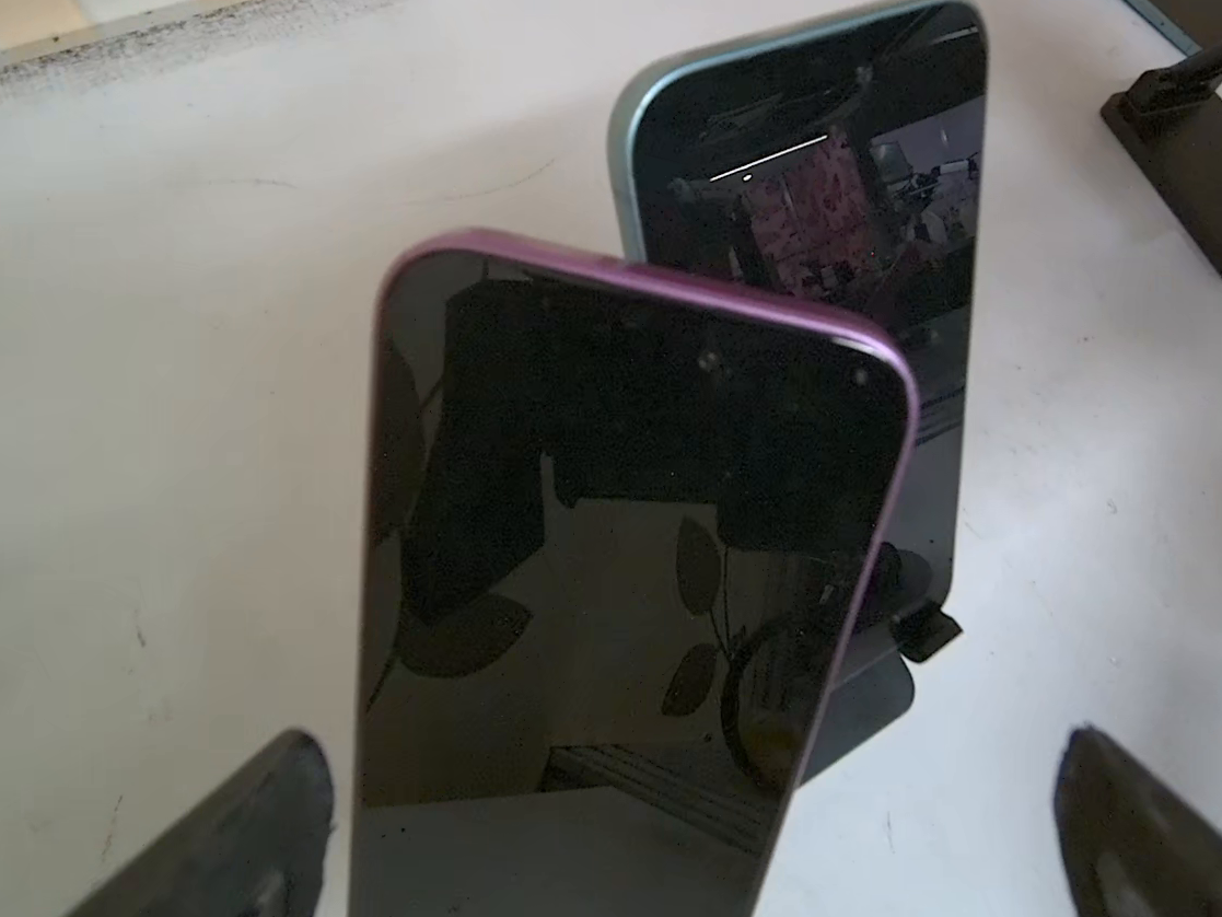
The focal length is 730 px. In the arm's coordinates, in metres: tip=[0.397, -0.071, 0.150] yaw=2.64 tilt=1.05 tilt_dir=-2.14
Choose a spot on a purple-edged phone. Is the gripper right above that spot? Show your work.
Purple-edged phone: pixel (614, 564)
Spot straight below the gripper: (682, 779)
Error right in the image ≈ -0.013 m
Error up in the image ≈ 0.023 m
Image right, in the arm's axes = (cos(yaw), sin(yaw)) = (cos(2.64), sin(2.64)) = (-0.877, 0.481)
Image up, in the arm's axes = (-sin(yaw), cos(yaw)) = (-0.481, -0.877)
Move = error right * image right + error up * image up = -0.013 * (-0.877, 0.481) + 0.023 * (-0.481, -0.877) = (0.000, -0.026) m
Goal = tip + move = (0.397, -0.071) + (0.000, -0.026) = (0.397, -0.097) m
Length of the move = sqrt(0.000^2 + (-0.026)^2) = 0.026 m
Lined up (within 0.02 m)? 0.026 >= 0.02, so no
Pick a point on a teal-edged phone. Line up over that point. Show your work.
Teal-edged phone: pixel (807, 210)
Spot straight below the gripper: (682, 779)
Error right in the image ≈ 0.016 m
Error up in the image ≈ 0.075 m
Image right, in the arm's axes = (cos(yaw), sin(yaw)) = (cos(2.64), sin(2.64)) = (-0.877, 0.481)
Image up, in the arm's axes = (-sin(yaw), cos(yaw)) = (-0.481, -0.877)
Move = error right * image right + error up * image up = 0.016 * (-0.877, 0.481) + 0.075 * (-0.481, -0.877) = (-0.050, -0.058) m
Goal = tip + move = (0.397, -0.071) + (-0.050, -0.058) = (0.347, -0.129) m
Length of the move = sqrt((-0.050)^2 + (-0.058)^2) = 0.077 m
Lined up already (within 0.02 m)? 0.077 >= 0.02, so no
